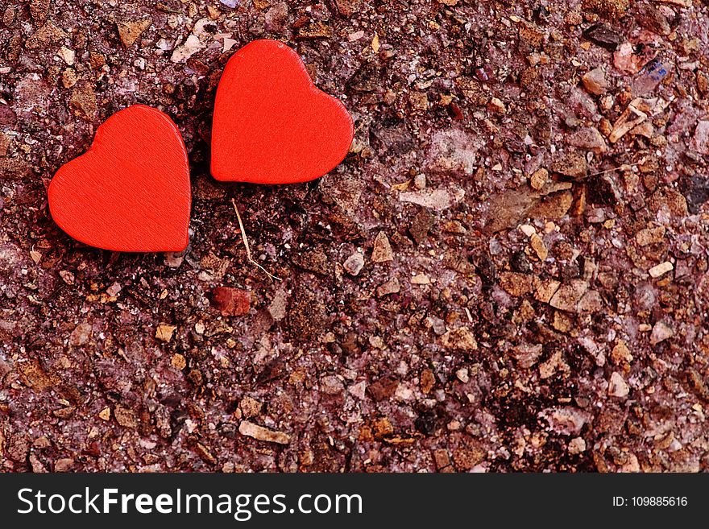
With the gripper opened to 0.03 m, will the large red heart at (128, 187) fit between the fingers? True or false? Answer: true
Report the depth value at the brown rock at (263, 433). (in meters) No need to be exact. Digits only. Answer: 0.13
